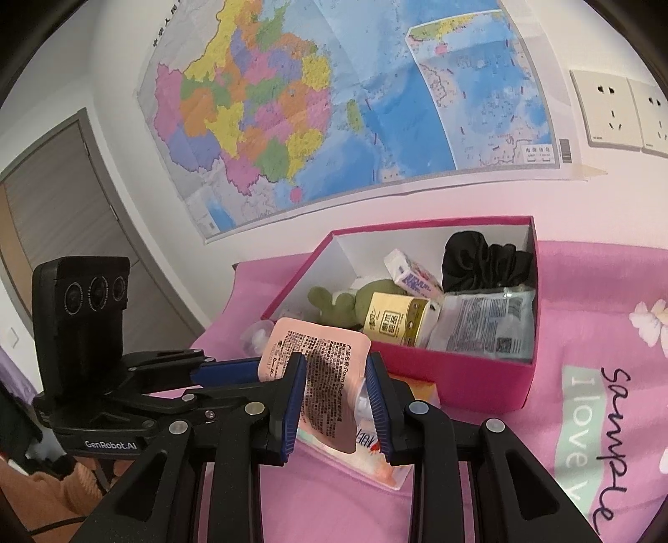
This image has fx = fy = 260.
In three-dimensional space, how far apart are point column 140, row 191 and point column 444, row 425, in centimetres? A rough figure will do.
136 cm

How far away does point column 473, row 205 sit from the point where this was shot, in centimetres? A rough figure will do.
28 cm

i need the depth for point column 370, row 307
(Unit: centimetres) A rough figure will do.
27 cm

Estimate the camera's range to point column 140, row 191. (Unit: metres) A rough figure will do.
0.88 m

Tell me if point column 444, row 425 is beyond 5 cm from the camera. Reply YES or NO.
YES

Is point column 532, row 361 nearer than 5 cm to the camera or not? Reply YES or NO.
NO

